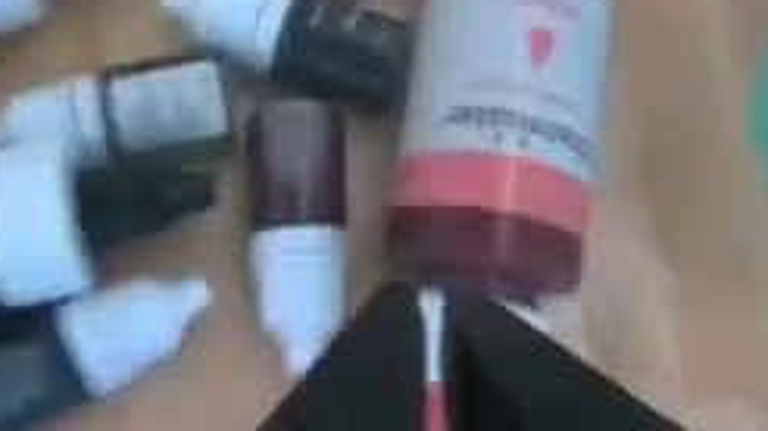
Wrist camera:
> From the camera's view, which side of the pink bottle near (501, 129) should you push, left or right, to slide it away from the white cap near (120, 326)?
left
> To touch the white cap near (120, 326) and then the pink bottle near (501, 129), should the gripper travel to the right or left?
right
